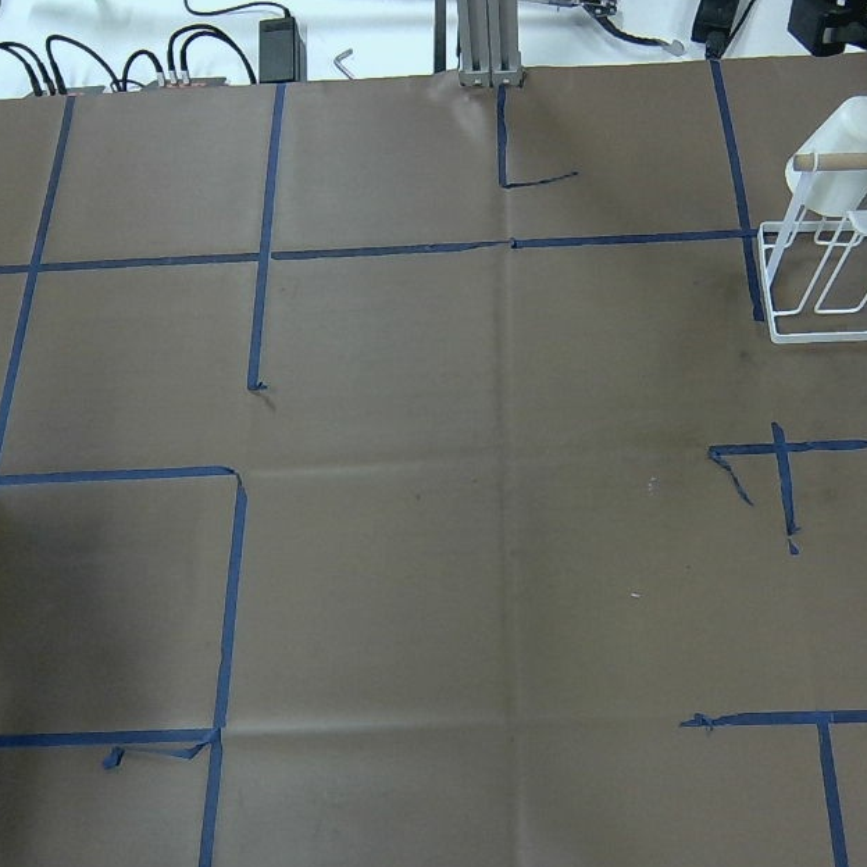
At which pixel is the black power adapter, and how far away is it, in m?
(281, 49), 1.206 m
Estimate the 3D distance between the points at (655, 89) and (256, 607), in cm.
69.1
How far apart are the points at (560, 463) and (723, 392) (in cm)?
16.7
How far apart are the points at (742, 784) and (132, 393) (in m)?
0.655
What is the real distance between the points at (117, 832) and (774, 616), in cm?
56.0
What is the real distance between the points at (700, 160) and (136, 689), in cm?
75.2
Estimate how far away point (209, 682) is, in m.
0.813
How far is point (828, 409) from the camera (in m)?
0.889
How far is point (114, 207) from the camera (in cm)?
103.6
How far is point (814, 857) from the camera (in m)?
0.736
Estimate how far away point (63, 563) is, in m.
0.869
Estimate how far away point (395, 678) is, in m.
0.805
